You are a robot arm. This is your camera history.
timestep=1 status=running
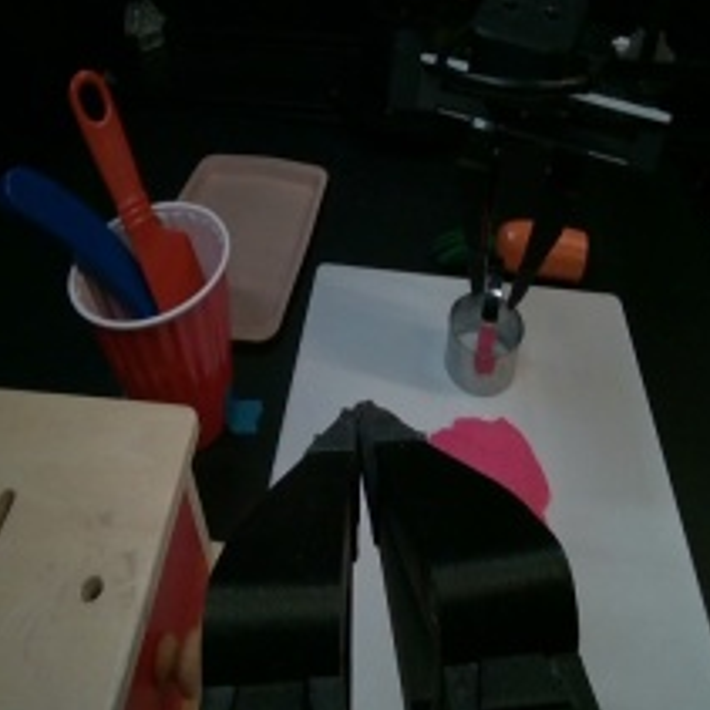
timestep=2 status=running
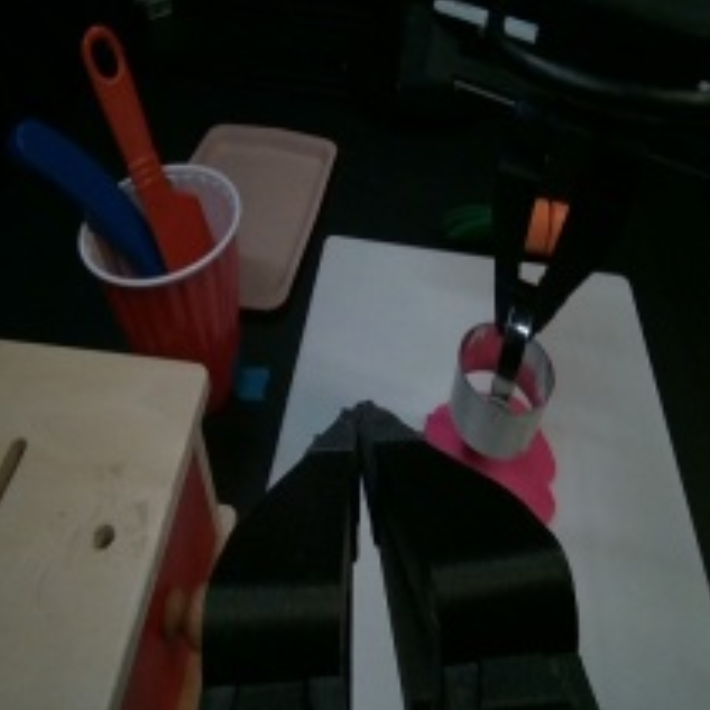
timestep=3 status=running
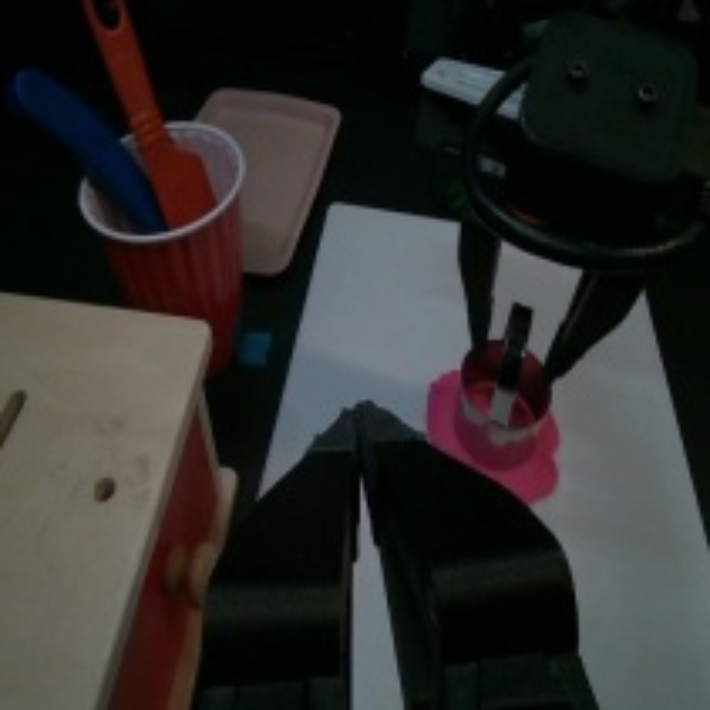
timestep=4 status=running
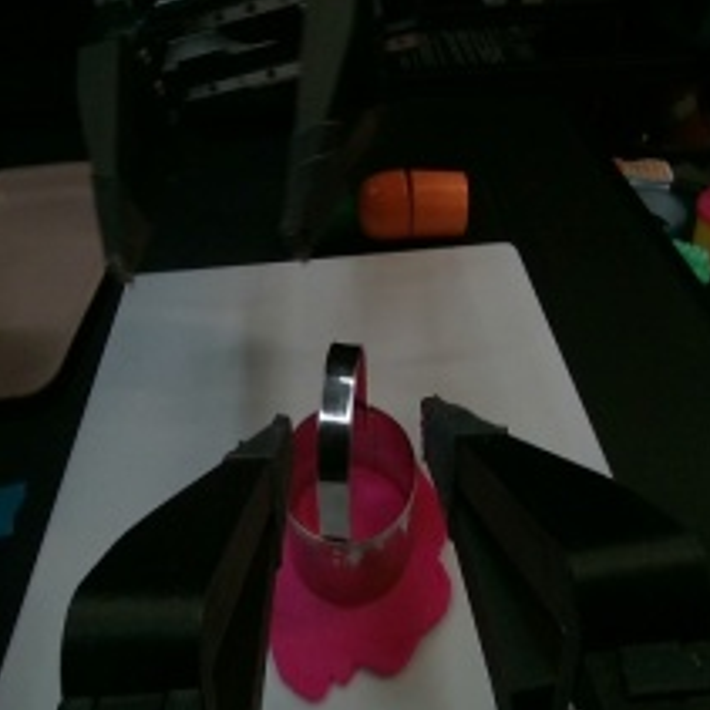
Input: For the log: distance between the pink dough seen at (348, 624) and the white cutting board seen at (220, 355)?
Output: Roughly 0.148 m.
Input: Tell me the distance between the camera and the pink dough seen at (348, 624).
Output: Roughly 0.209 m.
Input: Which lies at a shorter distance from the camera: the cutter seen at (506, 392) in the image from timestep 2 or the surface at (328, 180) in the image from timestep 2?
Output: The cutter seen at (506, 392) in the image from timestep 2.
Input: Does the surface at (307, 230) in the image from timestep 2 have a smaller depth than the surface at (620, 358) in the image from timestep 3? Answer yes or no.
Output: No.
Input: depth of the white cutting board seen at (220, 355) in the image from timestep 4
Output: Roughly 0.308 m.
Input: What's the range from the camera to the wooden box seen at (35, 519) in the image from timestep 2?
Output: Roughly 0.207 m.
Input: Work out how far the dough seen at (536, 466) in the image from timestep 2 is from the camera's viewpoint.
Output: Roughly 0.340 m.
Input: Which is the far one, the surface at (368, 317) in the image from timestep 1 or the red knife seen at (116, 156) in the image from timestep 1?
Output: The surface at (368, 317) in the image from timestep 1.
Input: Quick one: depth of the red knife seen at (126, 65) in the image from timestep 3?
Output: Roughly 0.307 m.
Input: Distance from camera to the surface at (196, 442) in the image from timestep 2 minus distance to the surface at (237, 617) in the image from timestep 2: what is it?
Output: Roughly 0.193 m.
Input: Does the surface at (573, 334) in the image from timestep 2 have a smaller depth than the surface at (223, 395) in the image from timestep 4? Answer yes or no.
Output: No.
